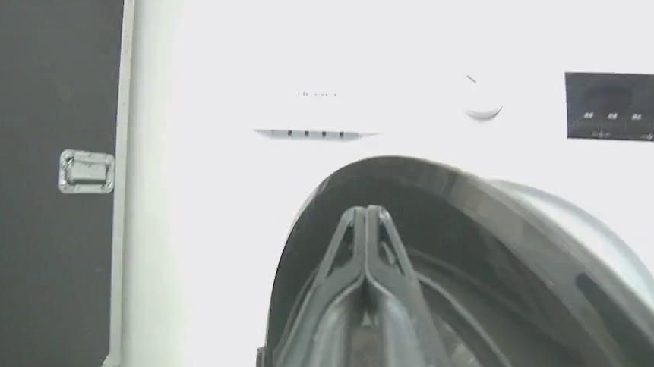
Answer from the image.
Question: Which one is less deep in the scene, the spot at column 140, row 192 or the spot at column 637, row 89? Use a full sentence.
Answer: Comparing the spot at column 140, row 192 and the spot at column 637, row 89, the smaller distance from the camera belongs to the spot at column 637, row 89.

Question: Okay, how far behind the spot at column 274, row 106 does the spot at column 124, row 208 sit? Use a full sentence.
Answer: Compared with the spot at column 274, row 106, the spot at column 124, row 208 is farther from the lens by 629 millimeters.

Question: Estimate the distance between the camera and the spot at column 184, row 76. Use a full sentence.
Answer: The spot at column 184, row 76 lies at roughly 1103 millimeters from the camera.

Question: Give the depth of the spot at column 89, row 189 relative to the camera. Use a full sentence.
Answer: The distance between the camera and the spot at column 89, row 189 comes out to 1010 millimeters.

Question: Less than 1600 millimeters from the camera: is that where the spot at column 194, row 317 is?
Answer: yes

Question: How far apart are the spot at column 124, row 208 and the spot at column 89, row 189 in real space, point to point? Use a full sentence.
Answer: Measured in 3D, the distance from the spot at column 124, row 208 to the spot at column 89, row 189 is 134 millimeters.

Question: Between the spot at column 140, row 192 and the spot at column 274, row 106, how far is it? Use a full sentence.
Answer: Measured in 3D, the distance from the spot at column 274, row 106 to the spot at column 140, row 192 is 792 millimeters.

